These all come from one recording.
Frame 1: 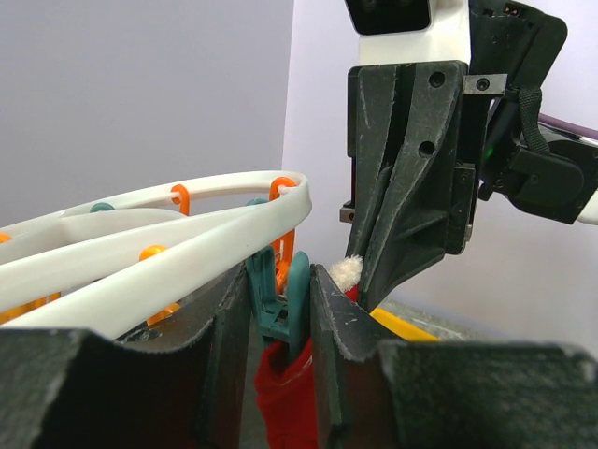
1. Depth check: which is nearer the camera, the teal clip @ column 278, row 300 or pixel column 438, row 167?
teal clip @ column 278, row 300
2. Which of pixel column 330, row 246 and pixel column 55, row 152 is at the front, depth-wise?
pixel column 55, row 152
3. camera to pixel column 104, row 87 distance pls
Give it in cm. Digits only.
46.4
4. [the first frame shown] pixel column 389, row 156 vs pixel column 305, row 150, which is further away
pixel column 305, row 150
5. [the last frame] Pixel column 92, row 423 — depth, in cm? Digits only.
3.8
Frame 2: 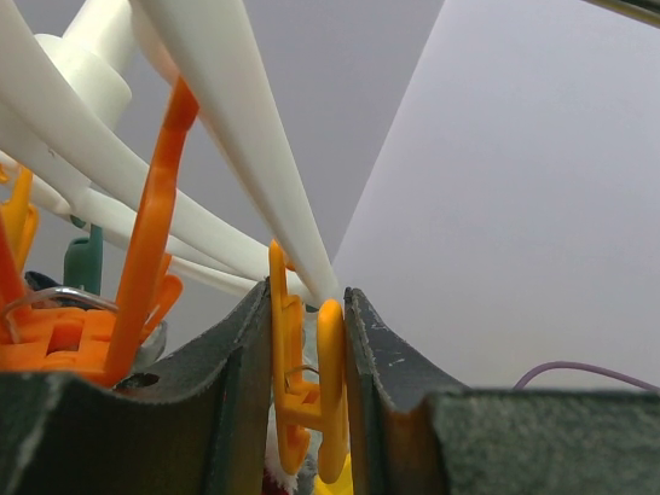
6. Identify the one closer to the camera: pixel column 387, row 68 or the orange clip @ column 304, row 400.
orange clip @ column 304, row 400
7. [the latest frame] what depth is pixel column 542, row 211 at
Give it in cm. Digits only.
76.4
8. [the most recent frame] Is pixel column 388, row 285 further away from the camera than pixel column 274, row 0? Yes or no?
Yes.
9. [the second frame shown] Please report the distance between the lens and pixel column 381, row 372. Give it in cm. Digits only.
8.2
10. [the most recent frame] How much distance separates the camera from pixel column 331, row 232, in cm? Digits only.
96.4
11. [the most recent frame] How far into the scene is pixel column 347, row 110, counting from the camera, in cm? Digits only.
79.2
